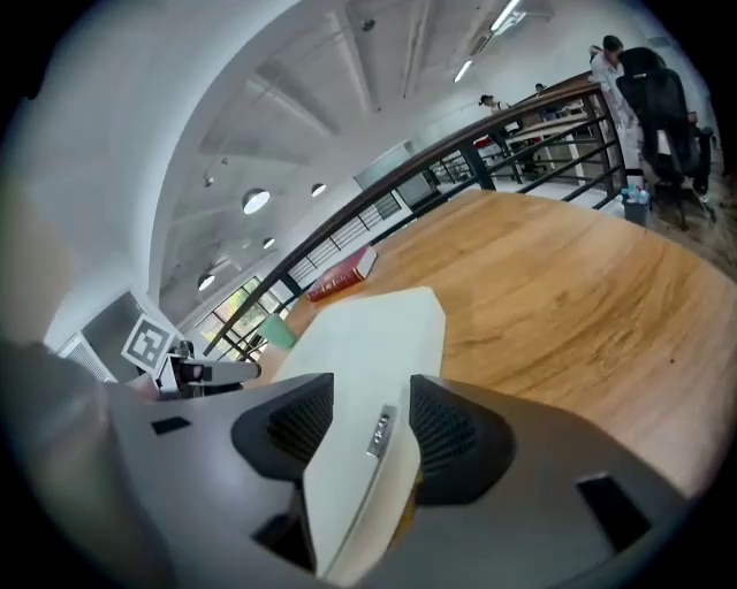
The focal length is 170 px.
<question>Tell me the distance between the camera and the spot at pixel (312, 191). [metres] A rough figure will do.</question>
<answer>4.8</answer>
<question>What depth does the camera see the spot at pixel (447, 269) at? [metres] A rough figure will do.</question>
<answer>0.3</answer>
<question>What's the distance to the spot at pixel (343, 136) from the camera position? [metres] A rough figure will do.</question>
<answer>4.5</answer>
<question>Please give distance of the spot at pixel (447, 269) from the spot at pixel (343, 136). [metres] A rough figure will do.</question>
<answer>6.6</answer>
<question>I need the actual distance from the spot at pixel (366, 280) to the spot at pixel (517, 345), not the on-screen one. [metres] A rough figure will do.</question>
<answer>0.4</answer>
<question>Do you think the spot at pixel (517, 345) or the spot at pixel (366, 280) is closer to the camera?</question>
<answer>spot at pixel (517, 345)</answer>
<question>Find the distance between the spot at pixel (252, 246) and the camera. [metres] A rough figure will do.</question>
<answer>5.4</answer>
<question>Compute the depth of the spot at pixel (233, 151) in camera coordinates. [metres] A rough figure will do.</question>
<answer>2.3</answer>
